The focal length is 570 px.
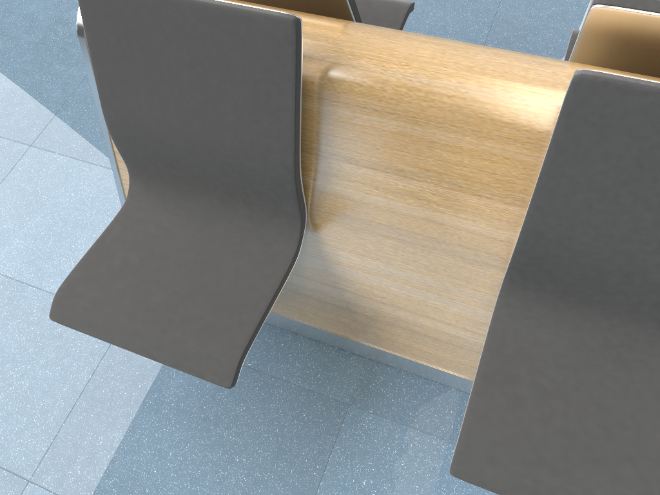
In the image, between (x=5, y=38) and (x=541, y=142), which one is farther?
(x=5, y=38)

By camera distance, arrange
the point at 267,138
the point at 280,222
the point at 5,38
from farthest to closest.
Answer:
1. the point at 5,38
2. the point at 280,222
3. the point at 267,138

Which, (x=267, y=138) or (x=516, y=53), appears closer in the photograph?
(x=516, y=53)

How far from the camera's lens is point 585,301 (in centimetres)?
117

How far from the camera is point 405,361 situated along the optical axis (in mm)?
1562

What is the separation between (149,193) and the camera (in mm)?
1477

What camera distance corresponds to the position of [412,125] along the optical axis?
44.0 inches

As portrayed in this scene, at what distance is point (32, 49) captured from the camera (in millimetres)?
2440

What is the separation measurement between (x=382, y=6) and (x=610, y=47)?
2.75ft

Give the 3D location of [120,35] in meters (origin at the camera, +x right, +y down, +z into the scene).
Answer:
(-0.43, -0.44, 1.18)

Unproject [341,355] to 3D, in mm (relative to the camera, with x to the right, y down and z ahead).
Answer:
(32, 308, 1631)

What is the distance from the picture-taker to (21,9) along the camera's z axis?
2588mm

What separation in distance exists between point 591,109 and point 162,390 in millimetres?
1310

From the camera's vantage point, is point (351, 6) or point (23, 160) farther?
point (23, 160)

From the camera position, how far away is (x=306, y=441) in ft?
4.99

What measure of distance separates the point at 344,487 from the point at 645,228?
3.10ft

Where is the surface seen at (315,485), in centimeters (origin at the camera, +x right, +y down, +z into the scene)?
(-4, 61, 147)

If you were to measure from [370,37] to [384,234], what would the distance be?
433mm

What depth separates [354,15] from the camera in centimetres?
129

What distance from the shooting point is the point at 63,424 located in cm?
161

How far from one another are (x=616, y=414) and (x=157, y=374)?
119 centimetres

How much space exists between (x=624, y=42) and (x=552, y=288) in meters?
0.49

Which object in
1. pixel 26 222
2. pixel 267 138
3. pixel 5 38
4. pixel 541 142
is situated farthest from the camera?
pixel 5 38
